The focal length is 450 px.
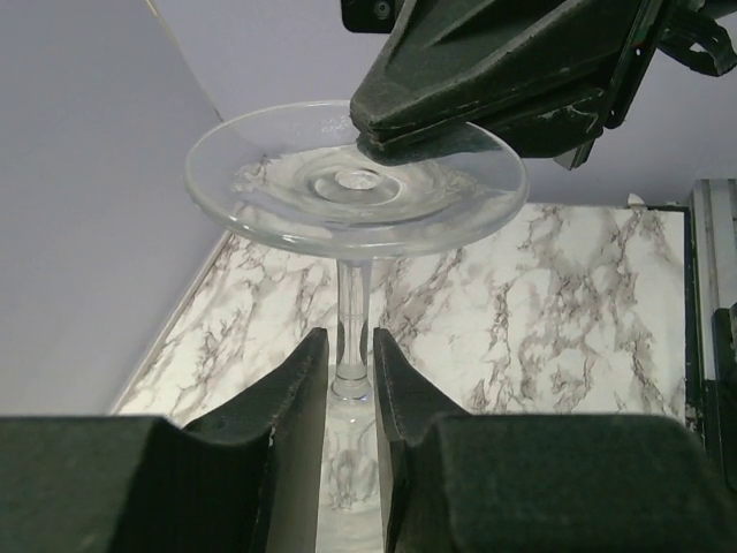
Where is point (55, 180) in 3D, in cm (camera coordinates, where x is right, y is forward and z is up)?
(-40.1, 56.5, 12.9)

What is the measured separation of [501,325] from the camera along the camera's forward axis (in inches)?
22.62

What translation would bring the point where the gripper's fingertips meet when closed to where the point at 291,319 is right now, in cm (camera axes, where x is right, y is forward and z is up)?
(-11.3, 52.5, -3.7)

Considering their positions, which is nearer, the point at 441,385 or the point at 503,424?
the point at 503,424

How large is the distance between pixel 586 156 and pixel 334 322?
20.08 inches

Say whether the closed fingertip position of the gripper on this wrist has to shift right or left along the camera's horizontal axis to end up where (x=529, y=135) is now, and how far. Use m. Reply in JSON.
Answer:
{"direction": "right", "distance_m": 0.053}

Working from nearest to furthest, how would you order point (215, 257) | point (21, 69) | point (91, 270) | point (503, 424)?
point (503, 424)
point (21, 69)
point (91, 270)
point (215, 257)

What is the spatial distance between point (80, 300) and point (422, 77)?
0.655 metres

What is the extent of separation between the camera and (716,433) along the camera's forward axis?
0.440 metres

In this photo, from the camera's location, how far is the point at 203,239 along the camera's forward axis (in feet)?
2.648

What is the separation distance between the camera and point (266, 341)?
2.170 ft

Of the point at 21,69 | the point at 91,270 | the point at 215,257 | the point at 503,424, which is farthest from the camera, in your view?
the point at 215,257

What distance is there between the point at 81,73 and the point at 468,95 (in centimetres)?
65.8

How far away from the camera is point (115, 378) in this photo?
2.222ft

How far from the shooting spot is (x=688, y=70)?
1.678 feet

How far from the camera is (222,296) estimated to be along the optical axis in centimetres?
74.3

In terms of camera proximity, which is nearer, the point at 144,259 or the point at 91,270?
the point at 91,270

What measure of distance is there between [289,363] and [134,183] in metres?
0.671

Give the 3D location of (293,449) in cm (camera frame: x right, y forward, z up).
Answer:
(-1.5, 8.7, -3.2)

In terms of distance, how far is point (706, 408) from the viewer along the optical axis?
45.7 cm

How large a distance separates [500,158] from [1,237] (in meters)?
0.615

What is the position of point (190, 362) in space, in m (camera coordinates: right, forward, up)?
(-0.274, 0.679, -0.121)

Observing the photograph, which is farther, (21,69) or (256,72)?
(256,72)

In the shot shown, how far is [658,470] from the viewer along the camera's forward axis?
0.032m

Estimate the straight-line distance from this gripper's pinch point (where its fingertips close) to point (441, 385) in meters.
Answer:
0.424

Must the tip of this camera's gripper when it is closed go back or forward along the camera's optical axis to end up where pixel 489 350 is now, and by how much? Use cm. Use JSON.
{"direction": "forward", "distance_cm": 41.0}

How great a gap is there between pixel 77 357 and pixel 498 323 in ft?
1.880
